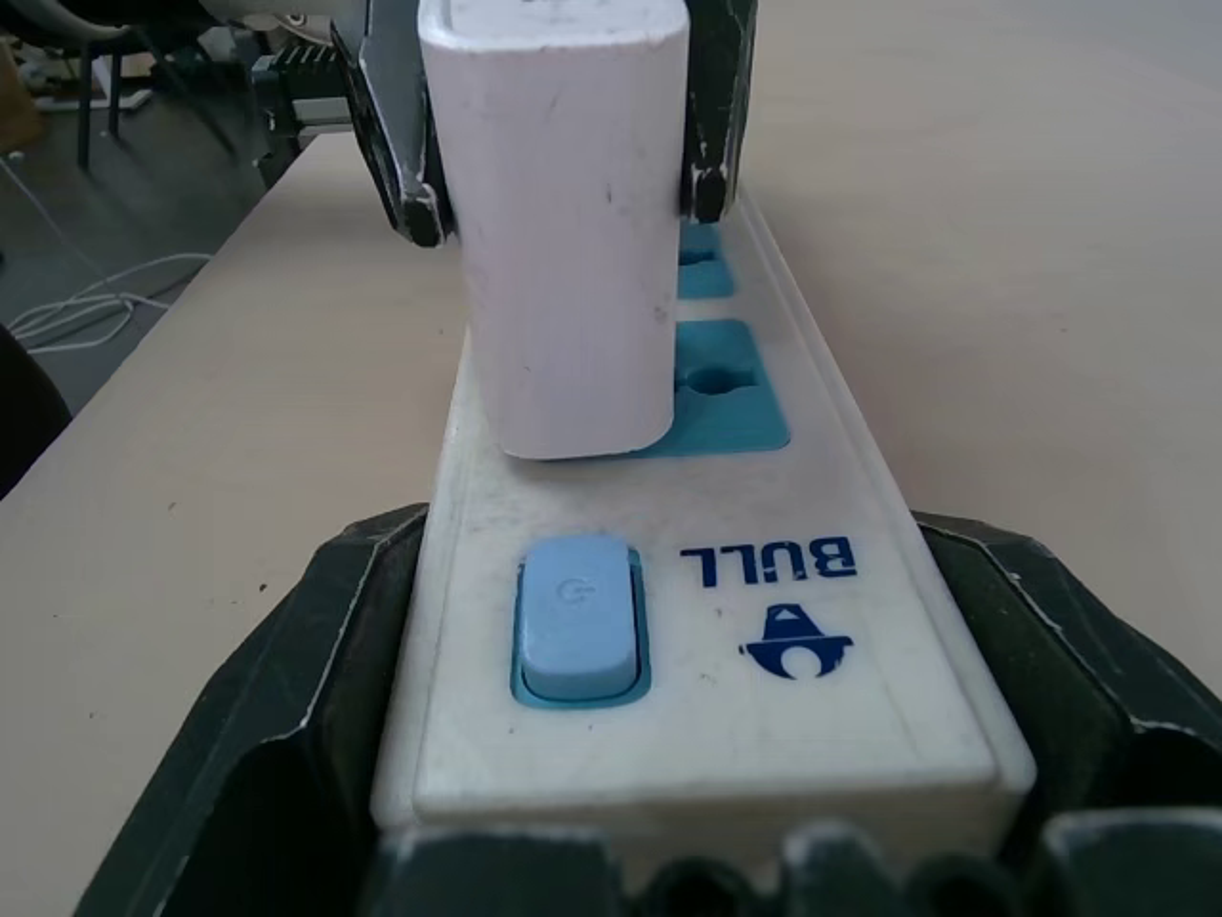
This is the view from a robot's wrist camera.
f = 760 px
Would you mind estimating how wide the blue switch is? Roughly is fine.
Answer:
11 millimeters.
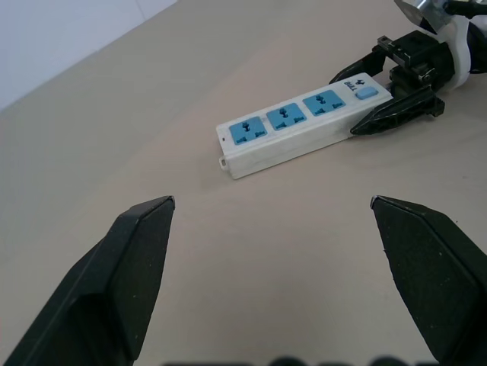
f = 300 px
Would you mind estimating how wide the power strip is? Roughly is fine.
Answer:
57 millimeters.
